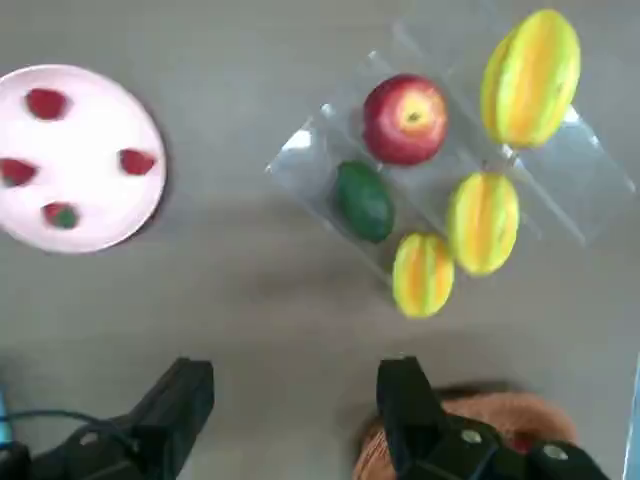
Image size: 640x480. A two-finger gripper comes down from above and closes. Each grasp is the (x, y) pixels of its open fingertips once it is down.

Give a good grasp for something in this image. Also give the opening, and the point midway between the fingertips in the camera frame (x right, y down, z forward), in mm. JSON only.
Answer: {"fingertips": [[387, 73], [409, 170]], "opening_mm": 90, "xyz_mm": [71, -113, 360]}

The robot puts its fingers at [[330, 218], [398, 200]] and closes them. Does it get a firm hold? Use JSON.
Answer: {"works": true}

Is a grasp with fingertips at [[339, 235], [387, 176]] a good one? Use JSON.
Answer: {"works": false, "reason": "blocked"}

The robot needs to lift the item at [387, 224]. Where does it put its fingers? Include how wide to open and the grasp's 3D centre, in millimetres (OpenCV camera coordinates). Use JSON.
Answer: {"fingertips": [[327, 196], [397, 215]], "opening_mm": 87, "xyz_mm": [47, -44, 448]}

